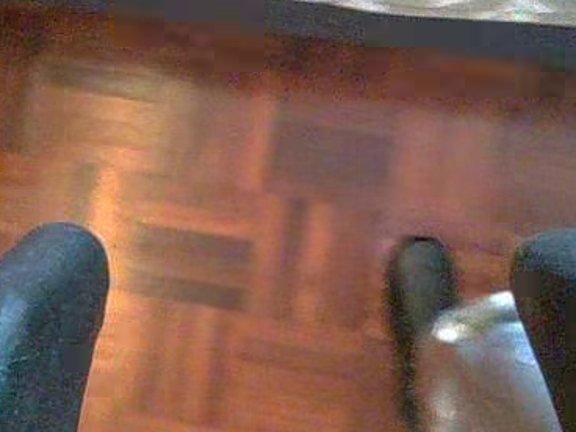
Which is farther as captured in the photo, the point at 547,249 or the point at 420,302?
the point at 420,302

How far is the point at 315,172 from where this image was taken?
651mm

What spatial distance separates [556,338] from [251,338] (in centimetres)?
58.4

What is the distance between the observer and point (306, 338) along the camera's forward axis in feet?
2.164

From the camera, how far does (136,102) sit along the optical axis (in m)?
0.650

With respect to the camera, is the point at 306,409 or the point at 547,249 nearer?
the point at 547,249

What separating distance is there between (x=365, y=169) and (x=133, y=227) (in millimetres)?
249

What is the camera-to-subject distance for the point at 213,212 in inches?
25.65

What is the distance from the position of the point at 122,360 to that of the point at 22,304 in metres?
0.623

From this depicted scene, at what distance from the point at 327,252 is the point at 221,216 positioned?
11.7 cm

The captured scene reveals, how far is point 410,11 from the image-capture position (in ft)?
1.405

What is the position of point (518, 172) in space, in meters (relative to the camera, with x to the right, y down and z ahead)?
(0.240, -0.044, 0.653)

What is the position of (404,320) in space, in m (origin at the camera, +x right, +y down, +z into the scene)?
(0.116, 0.104, 0.624)

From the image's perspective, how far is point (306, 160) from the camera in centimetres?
65.0

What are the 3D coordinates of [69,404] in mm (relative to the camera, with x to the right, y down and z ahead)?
(-30, 26, 84)

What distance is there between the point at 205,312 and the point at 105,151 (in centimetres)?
19.9

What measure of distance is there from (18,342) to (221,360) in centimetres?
61.2

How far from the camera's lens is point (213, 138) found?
649mm

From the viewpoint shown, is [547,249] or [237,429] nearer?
[547,249]

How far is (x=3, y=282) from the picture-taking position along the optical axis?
76 millimetres

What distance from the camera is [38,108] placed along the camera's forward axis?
2.125 feet
